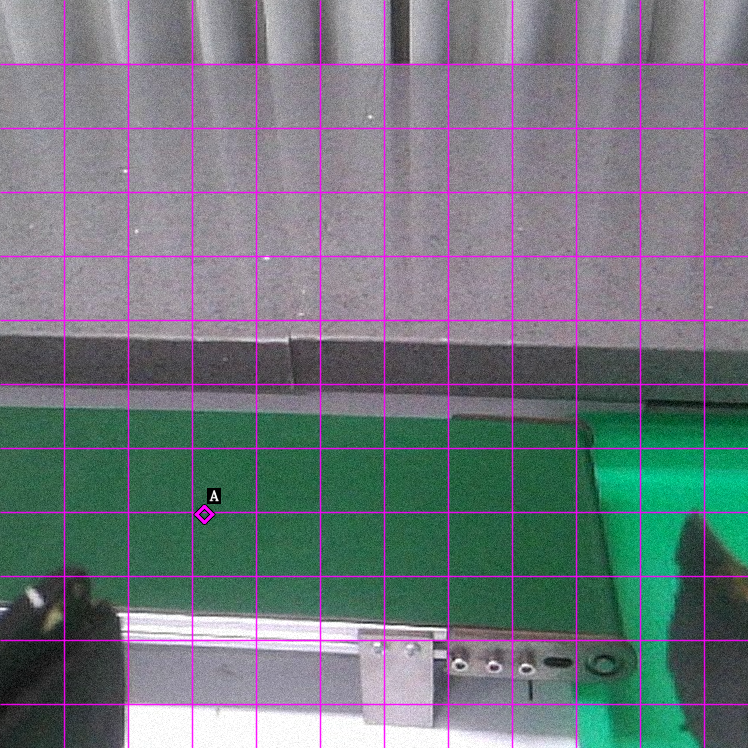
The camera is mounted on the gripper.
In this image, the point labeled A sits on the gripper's left.
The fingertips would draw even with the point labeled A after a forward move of 294 millimetres.
